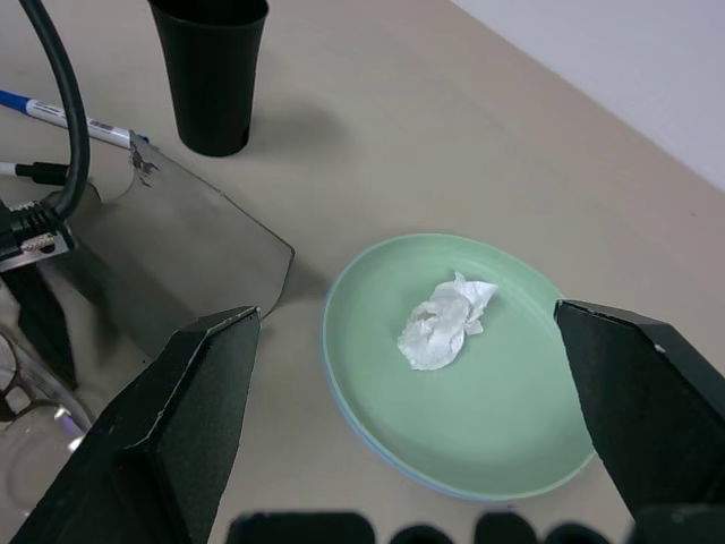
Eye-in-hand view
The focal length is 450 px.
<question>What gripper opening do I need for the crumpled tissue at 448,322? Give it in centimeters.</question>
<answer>About 4 centimeters</answer>
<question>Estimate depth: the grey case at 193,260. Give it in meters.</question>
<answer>About 0.31 meters</answer>
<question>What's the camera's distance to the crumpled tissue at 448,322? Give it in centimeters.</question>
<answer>About 31 centimeters</answer>
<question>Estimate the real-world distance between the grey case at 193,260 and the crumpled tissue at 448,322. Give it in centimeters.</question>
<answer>About 18 centimeters</answer>
